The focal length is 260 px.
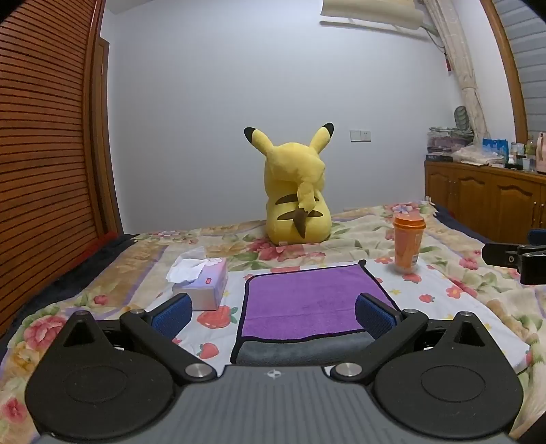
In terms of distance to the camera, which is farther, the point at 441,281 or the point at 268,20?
the point at 268,20

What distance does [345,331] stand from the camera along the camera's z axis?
38.9cm

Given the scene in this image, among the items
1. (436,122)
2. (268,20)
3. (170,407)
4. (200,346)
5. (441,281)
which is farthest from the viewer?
(436,122)

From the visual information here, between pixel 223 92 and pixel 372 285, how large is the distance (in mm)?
1722

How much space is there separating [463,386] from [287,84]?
6.513 ft

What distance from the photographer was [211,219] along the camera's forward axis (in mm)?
1915

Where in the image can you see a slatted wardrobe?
(41, 154)

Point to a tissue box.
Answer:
(201, 277)

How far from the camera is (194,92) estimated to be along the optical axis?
1614 millimetres

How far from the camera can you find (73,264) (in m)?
0.64

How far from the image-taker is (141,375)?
5.4 centimetres

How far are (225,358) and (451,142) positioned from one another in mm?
2026

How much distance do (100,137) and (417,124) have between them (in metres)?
2.57

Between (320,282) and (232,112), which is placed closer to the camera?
(320,282)

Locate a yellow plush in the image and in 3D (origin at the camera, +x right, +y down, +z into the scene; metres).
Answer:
(297,191), at (0.073, -0.156, 0.861)

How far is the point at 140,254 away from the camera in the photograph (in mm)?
824

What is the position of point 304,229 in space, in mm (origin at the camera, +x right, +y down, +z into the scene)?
(97, -26, 849)

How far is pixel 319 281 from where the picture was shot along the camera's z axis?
0.58m

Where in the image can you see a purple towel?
(307, 300)

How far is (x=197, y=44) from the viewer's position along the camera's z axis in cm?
148.6

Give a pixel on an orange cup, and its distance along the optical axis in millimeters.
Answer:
[408,244], 545 millimeters

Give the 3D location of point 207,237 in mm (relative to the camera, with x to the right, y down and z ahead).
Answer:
(-287, 5, 1044)

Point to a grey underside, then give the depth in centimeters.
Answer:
(307,351), 34.1 centimeters
